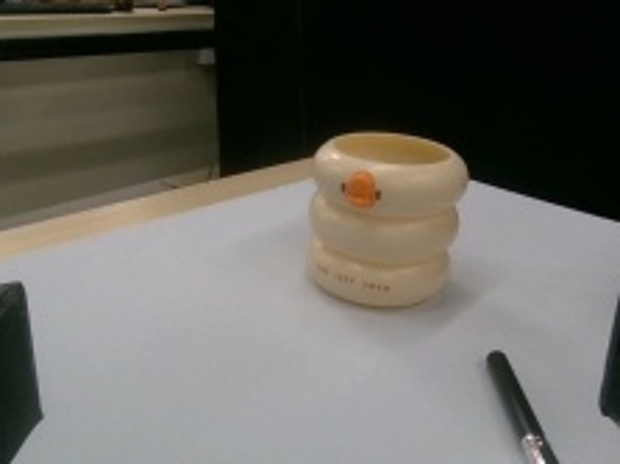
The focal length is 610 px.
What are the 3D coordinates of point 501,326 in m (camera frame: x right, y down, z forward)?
(0.124, 0.062, 0.401)

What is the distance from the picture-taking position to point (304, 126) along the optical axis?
1.72 metres

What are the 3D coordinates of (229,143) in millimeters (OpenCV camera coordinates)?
(-219, -238, 1623)

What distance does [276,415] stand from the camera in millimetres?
301

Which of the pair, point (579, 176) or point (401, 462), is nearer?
point (401, 462)

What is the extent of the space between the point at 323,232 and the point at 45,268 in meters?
0.20

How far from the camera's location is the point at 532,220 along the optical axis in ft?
1.91

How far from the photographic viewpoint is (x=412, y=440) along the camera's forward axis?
0.963ft

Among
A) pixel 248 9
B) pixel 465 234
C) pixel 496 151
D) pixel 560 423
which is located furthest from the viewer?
pixel 248 9

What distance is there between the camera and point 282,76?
1.61m

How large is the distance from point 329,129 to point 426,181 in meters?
1.31

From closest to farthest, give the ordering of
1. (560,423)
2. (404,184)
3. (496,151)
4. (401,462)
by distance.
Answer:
(401,462) < (560,423) < (404,184) < (496,151)

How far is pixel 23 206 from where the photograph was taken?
157.3cm

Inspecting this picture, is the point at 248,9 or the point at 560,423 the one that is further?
the point at 248,9

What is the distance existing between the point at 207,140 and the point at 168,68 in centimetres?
28.1

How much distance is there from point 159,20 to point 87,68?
9.50 inches

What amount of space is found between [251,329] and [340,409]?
0.09m

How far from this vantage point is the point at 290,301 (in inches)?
16.12

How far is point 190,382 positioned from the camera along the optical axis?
319mm

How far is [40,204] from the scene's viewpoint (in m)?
1.61

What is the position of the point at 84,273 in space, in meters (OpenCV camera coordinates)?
(-0.162, 0.030, 0.421)

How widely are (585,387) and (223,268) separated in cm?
24.8

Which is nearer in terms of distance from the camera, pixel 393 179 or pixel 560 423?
pixel 560 423
